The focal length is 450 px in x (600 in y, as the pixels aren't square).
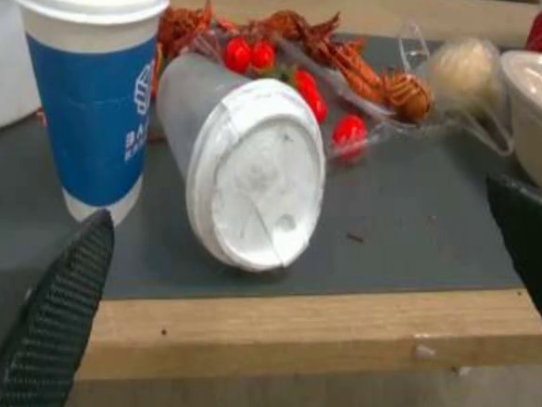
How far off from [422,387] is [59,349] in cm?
127.4

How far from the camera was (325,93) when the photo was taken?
0.442 metres

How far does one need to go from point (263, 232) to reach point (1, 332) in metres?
0.178

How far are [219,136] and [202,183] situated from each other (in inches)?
0.77

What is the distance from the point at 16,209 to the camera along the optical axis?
290 mm

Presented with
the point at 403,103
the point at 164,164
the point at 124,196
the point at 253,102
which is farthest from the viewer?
the point at 403,103

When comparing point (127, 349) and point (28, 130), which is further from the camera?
point (28, 130)

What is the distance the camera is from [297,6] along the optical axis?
0.688 m

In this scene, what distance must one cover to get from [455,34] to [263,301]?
0.552 meters

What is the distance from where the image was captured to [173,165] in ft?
1.125

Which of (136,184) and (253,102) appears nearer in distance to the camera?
(253,102)

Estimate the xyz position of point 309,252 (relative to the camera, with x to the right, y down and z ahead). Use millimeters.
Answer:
(25, 23, 293)

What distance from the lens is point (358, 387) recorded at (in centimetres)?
120.3

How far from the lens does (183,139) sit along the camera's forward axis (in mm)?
264

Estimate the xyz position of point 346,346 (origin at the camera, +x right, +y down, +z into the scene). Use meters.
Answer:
(0.041, 0.058, 0.251)

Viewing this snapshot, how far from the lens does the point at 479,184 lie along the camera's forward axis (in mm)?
375

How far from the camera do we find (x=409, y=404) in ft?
3.916

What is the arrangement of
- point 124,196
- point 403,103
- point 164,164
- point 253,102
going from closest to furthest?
point 253,102 < point 124,196 < point 164,164 < point 403,103

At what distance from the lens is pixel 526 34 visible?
2.372 ft

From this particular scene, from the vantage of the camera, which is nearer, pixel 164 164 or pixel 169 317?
pixel 169 317

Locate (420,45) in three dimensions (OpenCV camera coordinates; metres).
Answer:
(0.204, -0.162, 0.610)

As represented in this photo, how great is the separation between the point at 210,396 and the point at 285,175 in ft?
3.191

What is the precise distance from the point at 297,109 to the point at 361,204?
11.6 centimetres
